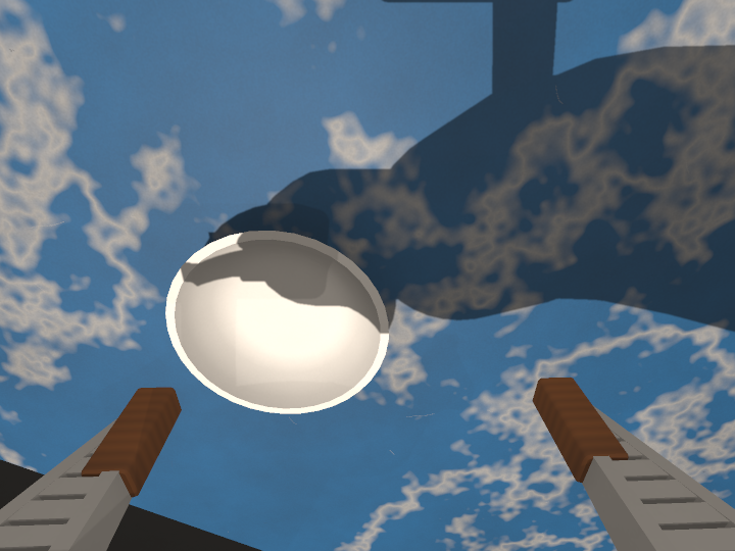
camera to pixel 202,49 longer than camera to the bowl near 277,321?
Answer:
No.
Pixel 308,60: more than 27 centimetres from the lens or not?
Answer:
No.
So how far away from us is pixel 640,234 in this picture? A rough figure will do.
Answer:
Roughly 14 centimetres.
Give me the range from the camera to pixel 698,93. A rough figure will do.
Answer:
Roughly 12 centimetres.
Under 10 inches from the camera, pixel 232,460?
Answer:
Yes.
